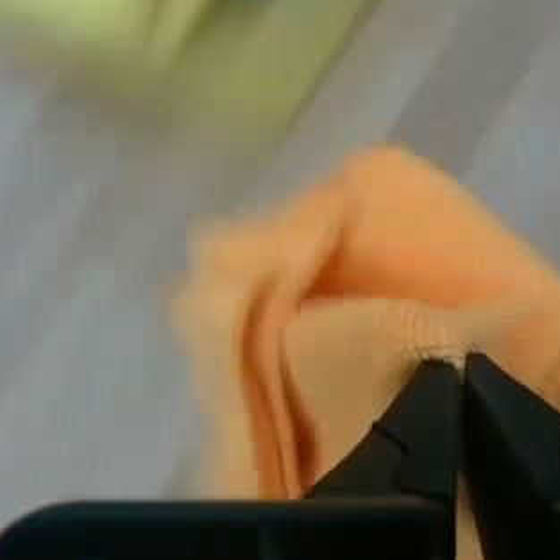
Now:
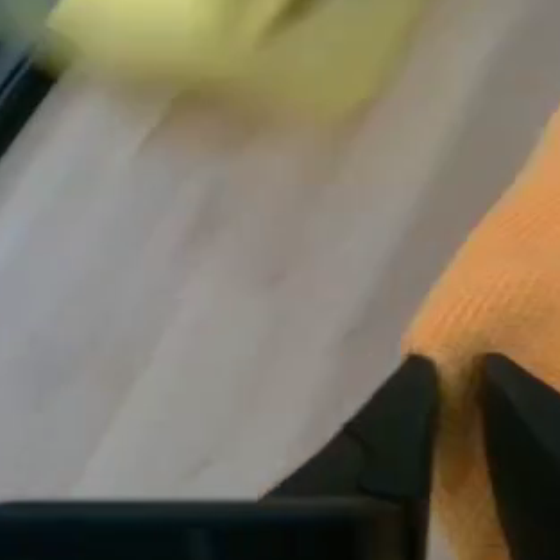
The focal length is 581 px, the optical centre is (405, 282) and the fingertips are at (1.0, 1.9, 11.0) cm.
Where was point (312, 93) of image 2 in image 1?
[227, 111]
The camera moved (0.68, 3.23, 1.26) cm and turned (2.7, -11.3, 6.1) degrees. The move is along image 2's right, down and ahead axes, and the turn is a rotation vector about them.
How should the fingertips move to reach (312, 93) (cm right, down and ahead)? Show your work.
Match in image 1: (227, 111)
Lens distortion: small
With the camera's turn undone = (227, 111) rotated by (-2.7, 11.3, -6.1) degrees = (333, 160)
Parallax in y = 160 − 93 = 67 px
Pixels from centre = 160 − 282 = -122 px
Depth = (focal length × move down − pixels from centre × move ahead) ÷ parallax = (581 × 3.23 − (-122) × 1.26) ÷ 67 = (1876.63 − (-153.72)) ÷ 67 = 2030.35 ÷ 67 = 30.3 cm
Right of the camera = (x − centre x) × depth ÷ focal length = (312 − 405) × 30.3 ÷ 581 = -4.9 cm
Down from the camera = (y − centre y) × depth ÷ focal length = (93 − 282) × 30.3 ÷ 581 = -9.9 cm
From the fingertips = (right, down, depth) − fingertips = (-4.9, -9.9, 30.3) − (1.0, 1.9, 11.0) = (-5.9, -11.8, 19.3) cm
Between the fingers? no
